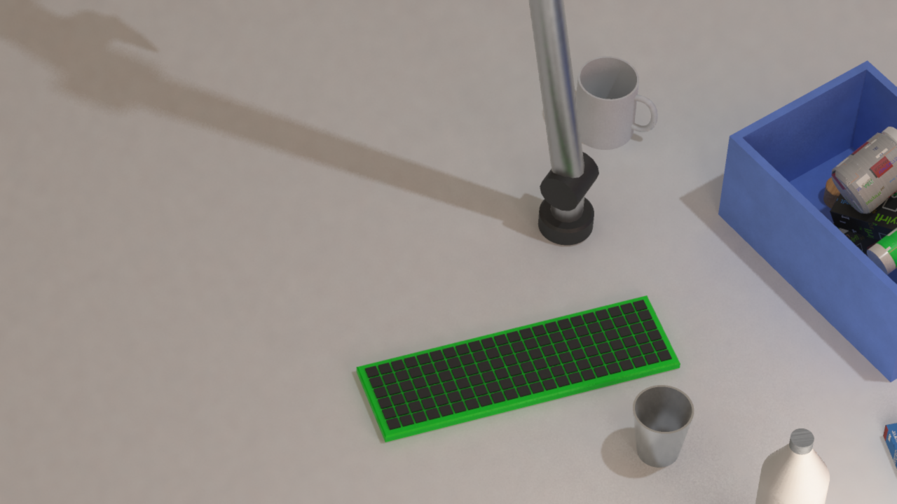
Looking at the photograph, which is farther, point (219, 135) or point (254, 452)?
point (219, 135)

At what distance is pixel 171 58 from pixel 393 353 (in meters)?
0.658

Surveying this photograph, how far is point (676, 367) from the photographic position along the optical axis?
15.124ft

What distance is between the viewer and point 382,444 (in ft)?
14.808

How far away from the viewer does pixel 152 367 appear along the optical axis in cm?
458.8

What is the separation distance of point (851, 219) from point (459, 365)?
0.596 meters

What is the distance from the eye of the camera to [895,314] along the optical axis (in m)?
4.518

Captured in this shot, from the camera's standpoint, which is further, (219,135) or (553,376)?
(219,135)

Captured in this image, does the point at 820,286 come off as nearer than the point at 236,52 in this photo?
Yes

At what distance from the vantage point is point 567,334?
4627 mm

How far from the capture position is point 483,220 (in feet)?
15.690

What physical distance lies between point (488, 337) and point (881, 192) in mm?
586

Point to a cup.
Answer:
[661,423]

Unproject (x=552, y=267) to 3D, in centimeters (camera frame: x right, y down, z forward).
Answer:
(14.9, 2.3, 472.9)

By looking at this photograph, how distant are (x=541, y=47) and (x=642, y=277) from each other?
415mm

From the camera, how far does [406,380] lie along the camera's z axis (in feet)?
14.992

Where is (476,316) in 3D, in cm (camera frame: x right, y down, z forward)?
(4.0, 9.1, 466.6)

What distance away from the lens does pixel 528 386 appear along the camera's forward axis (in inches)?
179.76
